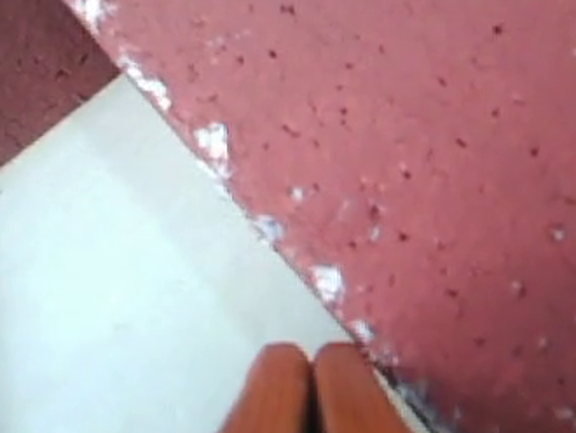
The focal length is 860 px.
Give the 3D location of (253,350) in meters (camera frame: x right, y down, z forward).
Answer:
(-0.006, 0.025, 0.164)

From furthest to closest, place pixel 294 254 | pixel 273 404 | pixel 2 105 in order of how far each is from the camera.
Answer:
1. pixel 2 105
2. pixel 294 254
3. pixel 273 404

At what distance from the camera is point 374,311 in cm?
11.5

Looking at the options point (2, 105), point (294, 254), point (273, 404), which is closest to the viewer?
point (273, 404)

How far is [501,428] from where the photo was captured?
10.9 cm

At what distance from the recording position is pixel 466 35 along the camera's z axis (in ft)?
0.41

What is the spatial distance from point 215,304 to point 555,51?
8.1 centimetres

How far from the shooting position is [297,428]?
9.3 cm

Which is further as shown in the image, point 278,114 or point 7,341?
point 7,341

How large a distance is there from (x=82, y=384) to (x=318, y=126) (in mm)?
76

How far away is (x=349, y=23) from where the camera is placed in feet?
0.42

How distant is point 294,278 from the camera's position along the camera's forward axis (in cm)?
16.6

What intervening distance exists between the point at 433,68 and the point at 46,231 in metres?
0.09

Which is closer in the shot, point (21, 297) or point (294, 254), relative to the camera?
point (294, 254)

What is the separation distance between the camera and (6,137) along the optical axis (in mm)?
176

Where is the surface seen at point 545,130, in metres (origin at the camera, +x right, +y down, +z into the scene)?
(0.036, -0.012, 0.118)

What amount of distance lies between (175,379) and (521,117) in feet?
0.27

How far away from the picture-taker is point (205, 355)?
165 mm

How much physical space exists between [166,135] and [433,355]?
88 millimetres

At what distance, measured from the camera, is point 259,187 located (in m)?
0.12

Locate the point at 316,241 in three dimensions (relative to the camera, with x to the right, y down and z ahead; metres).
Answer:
(0.004, 0.003, 0.119)

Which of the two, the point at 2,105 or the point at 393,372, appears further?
the point at 2,105
